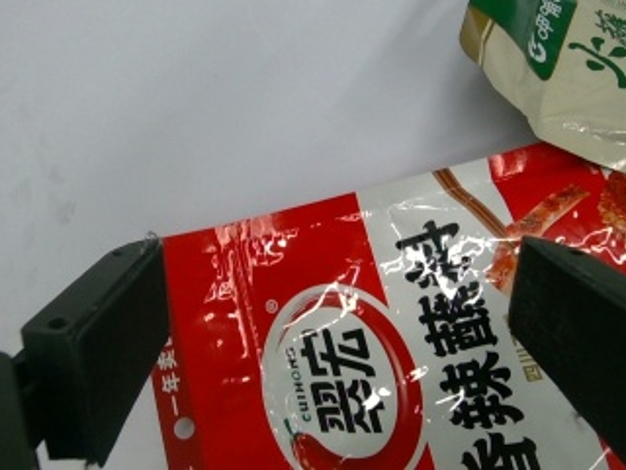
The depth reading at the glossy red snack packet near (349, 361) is 17.6 centimeters.
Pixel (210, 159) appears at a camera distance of 21.2 centimeters.
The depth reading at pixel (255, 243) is 18.7 centimeters.
